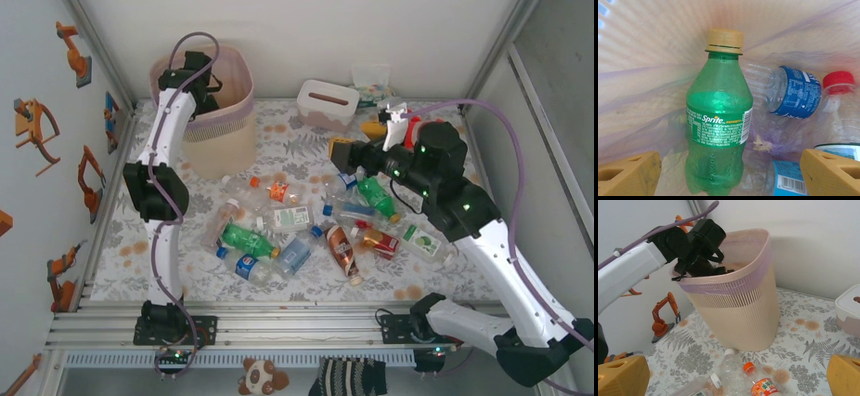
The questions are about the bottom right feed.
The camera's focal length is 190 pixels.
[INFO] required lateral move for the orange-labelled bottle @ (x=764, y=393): right
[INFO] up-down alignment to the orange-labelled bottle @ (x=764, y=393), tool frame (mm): down: 312
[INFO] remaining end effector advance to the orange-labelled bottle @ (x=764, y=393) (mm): 216
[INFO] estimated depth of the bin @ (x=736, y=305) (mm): 460
